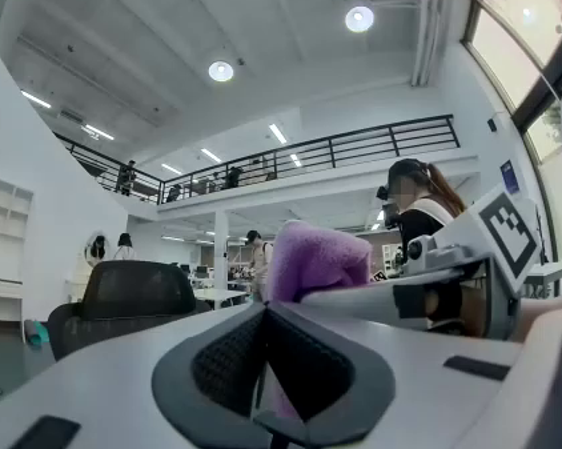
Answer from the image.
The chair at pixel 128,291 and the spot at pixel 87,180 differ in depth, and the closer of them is the chair at pixel 128,291.
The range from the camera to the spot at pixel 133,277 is 0.49 meters.
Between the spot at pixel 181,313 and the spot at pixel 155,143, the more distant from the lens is the spot at pixel 155,143.
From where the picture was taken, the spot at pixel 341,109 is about 4.15 meters away.
